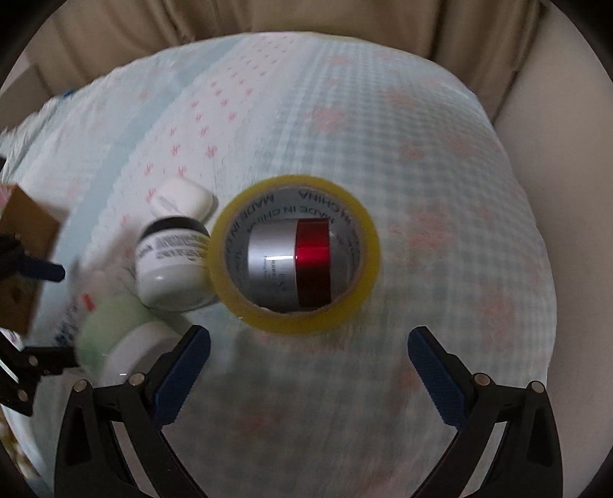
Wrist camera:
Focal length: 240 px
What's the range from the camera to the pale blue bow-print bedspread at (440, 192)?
Roughly 18.4 cm.

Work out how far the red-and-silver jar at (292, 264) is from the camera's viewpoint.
Depth: 11.2 cm.

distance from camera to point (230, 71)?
Depth: 26.6 cm.

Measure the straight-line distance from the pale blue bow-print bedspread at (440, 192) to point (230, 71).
roughly 34.8 cm

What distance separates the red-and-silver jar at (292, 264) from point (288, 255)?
Looks like 0.5 cm.

